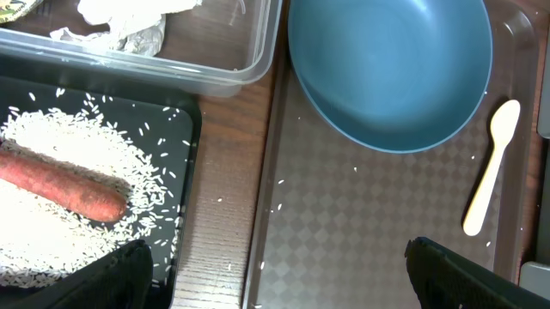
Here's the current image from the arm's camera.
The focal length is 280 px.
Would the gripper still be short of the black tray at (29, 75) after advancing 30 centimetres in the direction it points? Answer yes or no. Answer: No
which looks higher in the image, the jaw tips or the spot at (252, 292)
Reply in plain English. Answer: The jaw tips are higher in the image.
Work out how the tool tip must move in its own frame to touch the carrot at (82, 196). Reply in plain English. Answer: Measured from the fingertips in the gripper's own frame, the carrot at (82, 196) lies 14.8 centimetres left, 4.9 centimetres down and 10.5 centimetres forward.
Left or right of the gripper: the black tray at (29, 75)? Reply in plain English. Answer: In the photo, the black tray at (29, 75) is found to the left of the gripper.
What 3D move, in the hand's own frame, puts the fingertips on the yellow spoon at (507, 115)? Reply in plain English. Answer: Measured from the fingertips in the gripper's own frame, the yellow spoon at (507, 115) lies 26.4 centimetres right, 2.6 centimetres down and 23.4 centimetres forward.
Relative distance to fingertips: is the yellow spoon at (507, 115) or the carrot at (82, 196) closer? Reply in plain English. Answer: Of the yellow spoon at (507, 115) and the carrot at (82, 196), the one closer to the gripper's fingertips is the carrot.
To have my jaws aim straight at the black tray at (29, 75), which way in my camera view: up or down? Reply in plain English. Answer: Judging by the wrist camera, the tool tip reaches alignment with the black tray at (29, 75) by moving up.
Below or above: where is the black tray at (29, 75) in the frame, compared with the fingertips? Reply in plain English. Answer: The black tray at (29, 75) appears above the fingertips in the frame.
